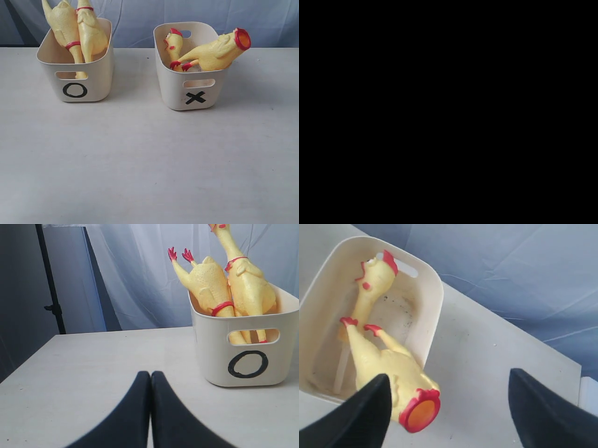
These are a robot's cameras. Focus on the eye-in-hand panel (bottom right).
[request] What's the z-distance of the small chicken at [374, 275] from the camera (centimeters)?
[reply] The distance from the camera to the small chicken at [374, 275] is 37.3 cm.
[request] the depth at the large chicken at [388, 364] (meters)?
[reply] Along the camera's viewing axis, the large chicken at [388, 364] is 0.276 m out.
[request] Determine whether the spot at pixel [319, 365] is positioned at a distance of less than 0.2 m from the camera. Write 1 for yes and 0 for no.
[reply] 0
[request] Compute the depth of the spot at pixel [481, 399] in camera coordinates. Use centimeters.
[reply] From the viewpoint of this photo, the spot at pixel [481, 399] is 52.8 cm away.
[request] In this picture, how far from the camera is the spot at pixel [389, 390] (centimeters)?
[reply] The camera sees the spot at pixel [389, 390] at a depth of 11.3 cm.
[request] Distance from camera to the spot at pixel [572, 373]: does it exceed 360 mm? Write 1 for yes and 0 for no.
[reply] 1
